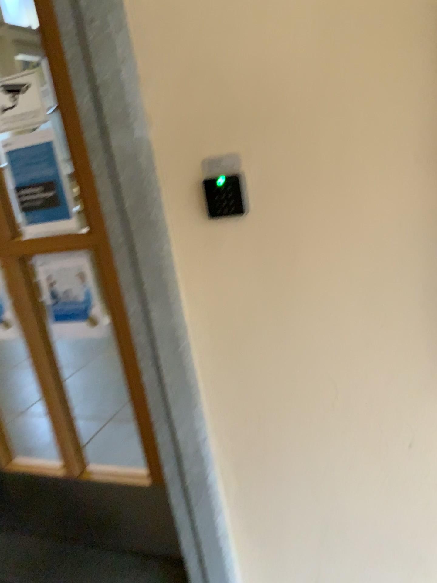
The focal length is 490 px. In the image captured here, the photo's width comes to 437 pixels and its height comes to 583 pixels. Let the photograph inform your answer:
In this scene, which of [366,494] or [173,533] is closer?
[366,494]

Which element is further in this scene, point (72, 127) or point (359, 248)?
point (72, 127)

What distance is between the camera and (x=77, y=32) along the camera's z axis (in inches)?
38.9

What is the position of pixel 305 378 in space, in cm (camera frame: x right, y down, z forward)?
(20, 21, 109)

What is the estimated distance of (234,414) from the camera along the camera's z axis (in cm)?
118

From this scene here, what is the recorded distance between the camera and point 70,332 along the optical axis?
1.63 meters

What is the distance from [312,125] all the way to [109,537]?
5.51 feet

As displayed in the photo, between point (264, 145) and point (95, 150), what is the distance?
1.20ft

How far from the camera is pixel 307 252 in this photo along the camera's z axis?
100 cm

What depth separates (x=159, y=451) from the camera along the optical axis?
1.23 meters

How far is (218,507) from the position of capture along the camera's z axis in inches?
49.7

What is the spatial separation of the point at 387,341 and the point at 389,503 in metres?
0.40

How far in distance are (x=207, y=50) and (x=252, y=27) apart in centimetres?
10

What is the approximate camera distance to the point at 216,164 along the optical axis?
1.01 m

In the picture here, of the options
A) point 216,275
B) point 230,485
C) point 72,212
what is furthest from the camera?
point 72,212

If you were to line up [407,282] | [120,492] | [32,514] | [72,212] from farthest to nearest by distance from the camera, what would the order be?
[32,514], [120,492], [72,212], [407,282]

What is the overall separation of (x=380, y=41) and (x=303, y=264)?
0.43m

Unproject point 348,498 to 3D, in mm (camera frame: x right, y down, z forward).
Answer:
(307, 501, 1141)

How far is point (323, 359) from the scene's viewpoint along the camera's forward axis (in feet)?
3.48

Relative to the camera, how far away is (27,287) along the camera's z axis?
1664 mm

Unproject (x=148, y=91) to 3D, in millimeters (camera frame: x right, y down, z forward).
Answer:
(-145, -404, 1014)

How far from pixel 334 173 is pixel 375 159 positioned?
8cm

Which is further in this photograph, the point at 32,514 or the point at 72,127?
the point at 32,514
